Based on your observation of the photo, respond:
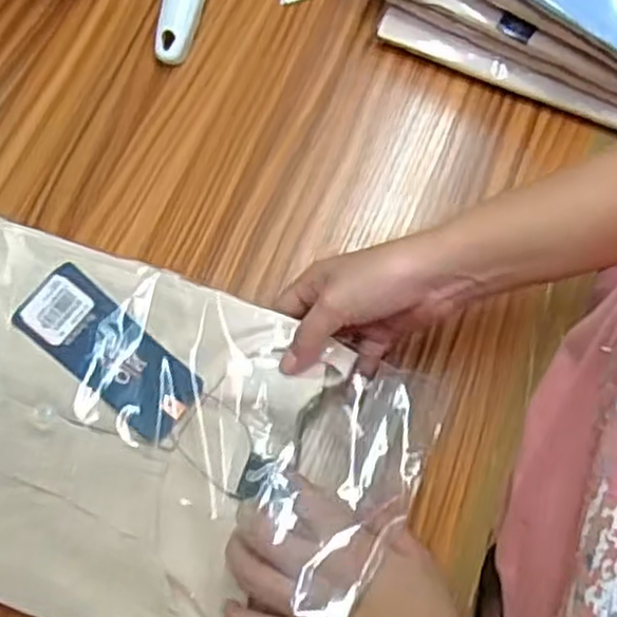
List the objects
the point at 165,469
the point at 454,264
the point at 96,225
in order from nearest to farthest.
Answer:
1. the point at 454,264
2. the point at 165,469
3. the point at 96,225

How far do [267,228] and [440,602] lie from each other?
0.26m

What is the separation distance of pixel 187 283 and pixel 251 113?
6.22 inches

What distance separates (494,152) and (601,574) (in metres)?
0.37

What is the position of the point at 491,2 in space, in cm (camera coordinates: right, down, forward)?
(12.7, -21.1, 51.6)

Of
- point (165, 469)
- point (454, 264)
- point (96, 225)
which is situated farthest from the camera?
point (96, 225)

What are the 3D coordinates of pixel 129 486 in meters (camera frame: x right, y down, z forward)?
(-0.103, 0.101, 0.468)

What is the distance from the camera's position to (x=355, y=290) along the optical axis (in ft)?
1.42

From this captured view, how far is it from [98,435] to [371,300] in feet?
0.59

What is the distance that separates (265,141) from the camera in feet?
1.87

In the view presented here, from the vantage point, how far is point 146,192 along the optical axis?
0.55m

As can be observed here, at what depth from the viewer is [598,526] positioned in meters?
0.25

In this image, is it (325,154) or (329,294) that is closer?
(329,294)

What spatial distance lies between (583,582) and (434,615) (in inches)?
6.90

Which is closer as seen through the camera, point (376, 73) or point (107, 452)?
point (107, 452)

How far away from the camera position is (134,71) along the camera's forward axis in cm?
57.2

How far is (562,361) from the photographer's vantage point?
0.41m

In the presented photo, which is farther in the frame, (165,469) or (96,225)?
(96,225)

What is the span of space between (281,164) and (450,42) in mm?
154

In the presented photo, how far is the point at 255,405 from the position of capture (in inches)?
18.44

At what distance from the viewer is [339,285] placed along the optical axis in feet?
1.45

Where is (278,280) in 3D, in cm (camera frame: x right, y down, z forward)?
(-2.0, -2.0, 53.1)

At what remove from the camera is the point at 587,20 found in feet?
1.57
